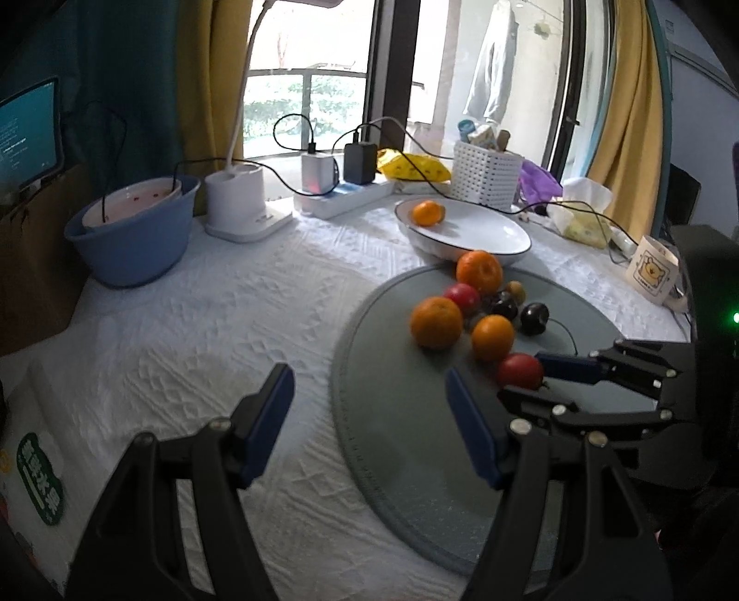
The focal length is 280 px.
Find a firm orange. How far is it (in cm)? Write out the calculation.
Location: (437, 322)
Edges: (409, 323), (463, 323)
Span in pixels = 463 - 409 = 54 px
True span ≈ 3.9 cm
Distance from the camera = focal length × true span / span in pixels = 280 × 3.9 / 54 = 20.2 cm
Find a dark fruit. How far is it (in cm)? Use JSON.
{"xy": [535, 315], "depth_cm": 21.0}
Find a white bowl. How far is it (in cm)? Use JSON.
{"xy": [470, 226], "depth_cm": 37.7}
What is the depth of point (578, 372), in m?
0.146
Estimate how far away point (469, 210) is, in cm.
39.3
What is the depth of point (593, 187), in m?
0.375
